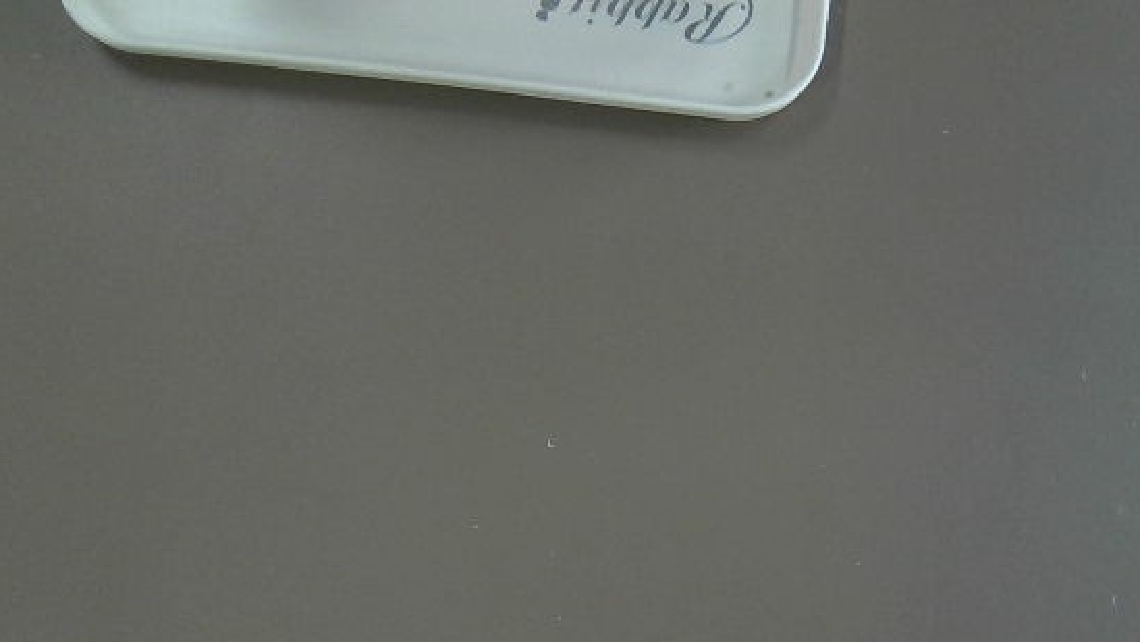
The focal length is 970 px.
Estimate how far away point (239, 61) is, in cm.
38.5
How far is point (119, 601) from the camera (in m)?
0.360
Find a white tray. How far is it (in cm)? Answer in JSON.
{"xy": [453, 19], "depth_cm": 39.1}
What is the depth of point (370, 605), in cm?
36.2
